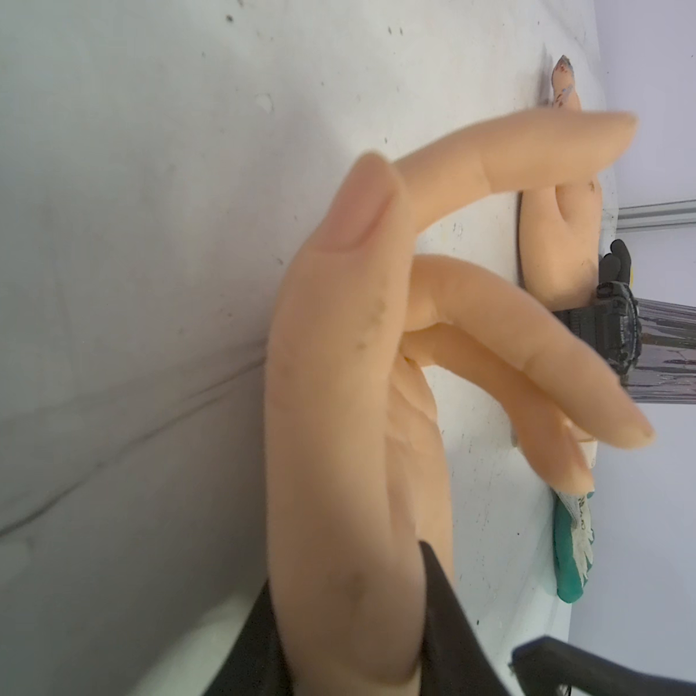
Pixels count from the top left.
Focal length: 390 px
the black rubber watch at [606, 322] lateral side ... right
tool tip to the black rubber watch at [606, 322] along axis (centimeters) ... 14.6
